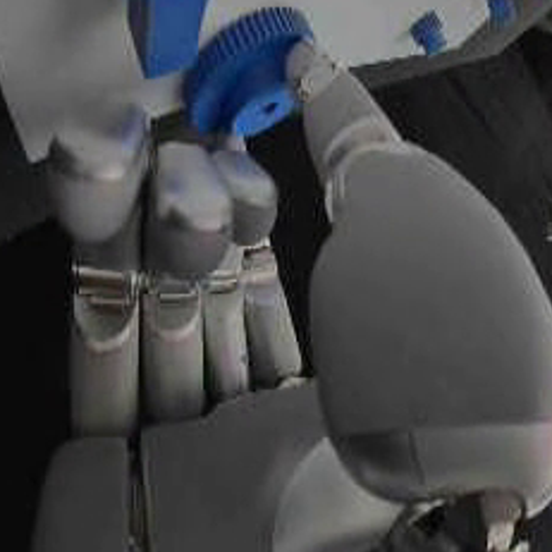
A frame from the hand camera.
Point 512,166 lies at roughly 124 cm from the camera.
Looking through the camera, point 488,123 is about 120 cm away.
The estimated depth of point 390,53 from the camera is 20 cm.
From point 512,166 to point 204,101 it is 164 cm.
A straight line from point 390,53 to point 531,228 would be 151 cm long.
